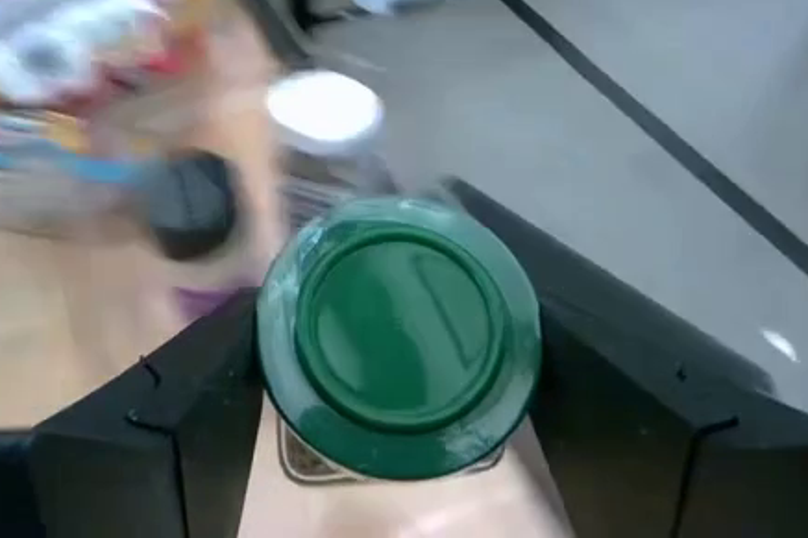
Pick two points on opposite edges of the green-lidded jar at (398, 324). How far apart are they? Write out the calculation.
Real size ~ 4.2 cm
Edge pixels: (396, 196), (401, 479)
Size in pixels = sqrt((401 - 396)**2 + (479 - 196)**2) = 283 px
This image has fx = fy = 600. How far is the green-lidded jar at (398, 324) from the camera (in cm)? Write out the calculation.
Distance = focal length * real size / size in pixels = 600 * 4.2 / 283 = 8.9 cm
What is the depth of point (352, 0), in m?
2.03
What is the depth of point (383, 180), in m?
0.35
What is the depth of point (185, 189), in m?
0.24
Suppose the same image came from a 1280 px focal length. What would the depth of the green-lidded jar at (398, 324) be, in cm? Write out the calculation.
Distance = focal length * real size / size in pixels = 1280 * 4.2 / 283 = 19.0 cm
